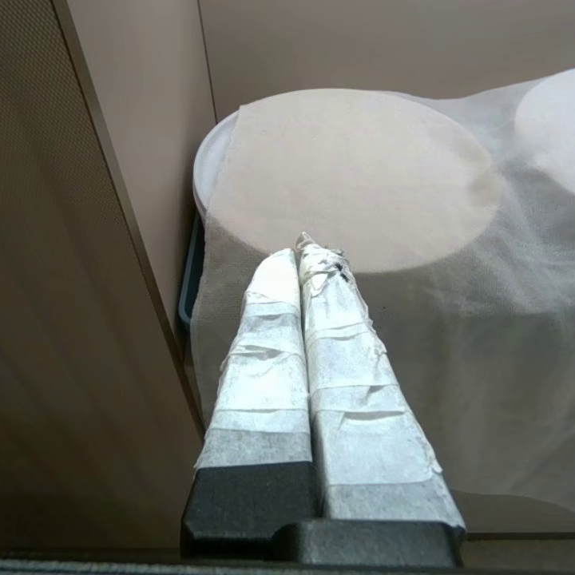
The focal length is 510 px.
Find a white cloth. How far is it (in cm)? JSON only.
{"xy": [501, 336], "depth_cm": 35.4}
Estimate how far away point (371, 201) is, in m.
0.376
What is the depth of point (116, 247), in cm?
28.6
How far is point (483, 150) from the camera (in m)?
0.416
